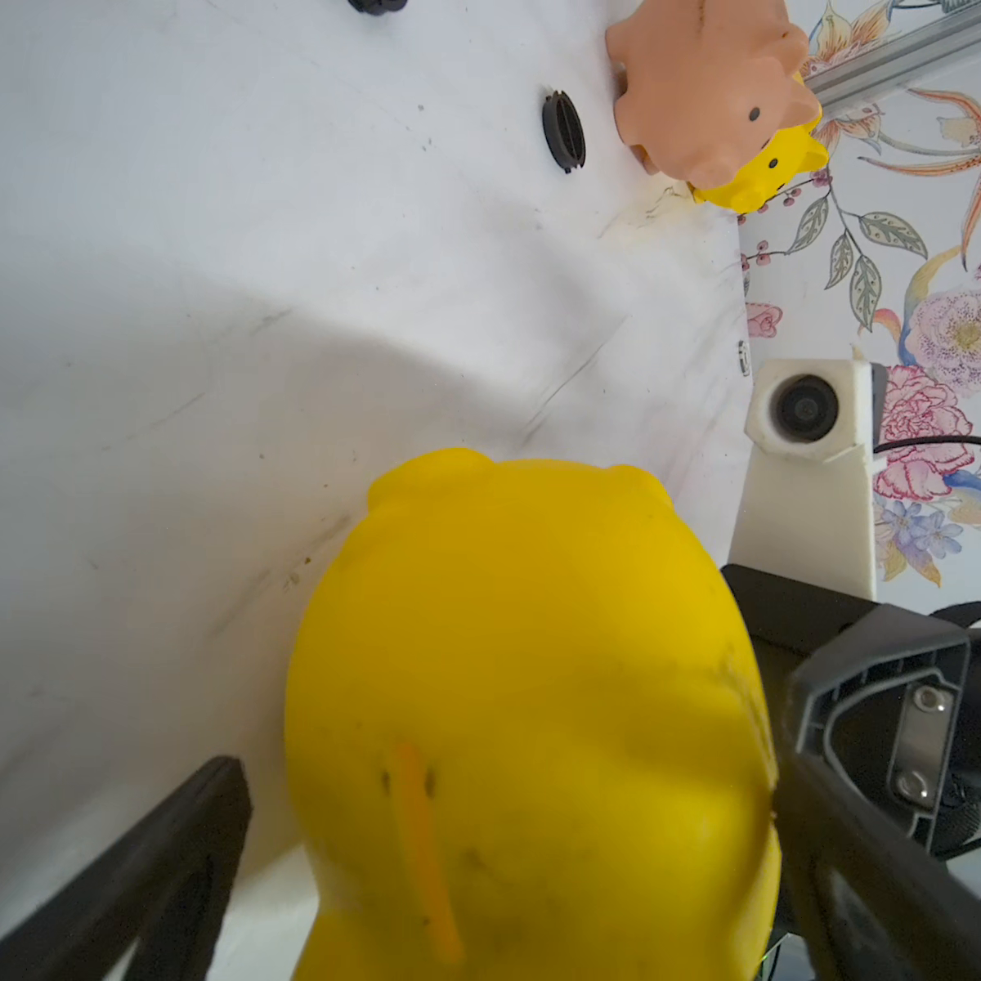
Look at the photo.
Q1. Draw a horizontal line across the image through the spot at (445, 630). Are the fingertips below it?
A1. Yes.

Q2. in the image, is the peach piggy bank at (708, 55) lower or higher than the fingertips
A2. The peach piggy bank at (708, 55) is higher in the image.

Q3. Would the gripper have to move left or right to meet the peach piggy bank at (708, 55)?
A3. Right!

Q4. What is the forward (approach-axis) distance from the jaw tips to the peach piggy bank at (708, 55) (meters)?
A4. 0.313 meters ahead.

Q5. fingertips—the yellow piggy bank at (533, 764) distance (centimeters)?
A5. Roughly 1.7 centimeters.

